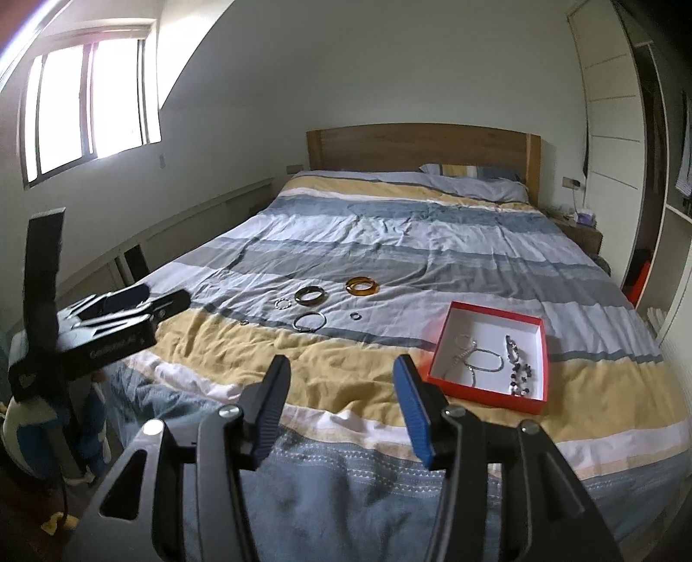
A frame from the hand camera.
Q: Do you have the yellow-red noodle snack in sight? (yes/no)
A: No
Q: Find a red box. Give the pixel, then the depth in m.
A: column 446, row 340, 0.475 metres
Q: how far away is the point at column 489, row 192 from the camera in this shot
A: The depth is 1.431 metres.
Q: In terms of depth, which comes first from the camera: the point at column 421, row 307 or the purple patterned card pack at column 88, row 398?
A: I can't spot any purple patterned card pack.
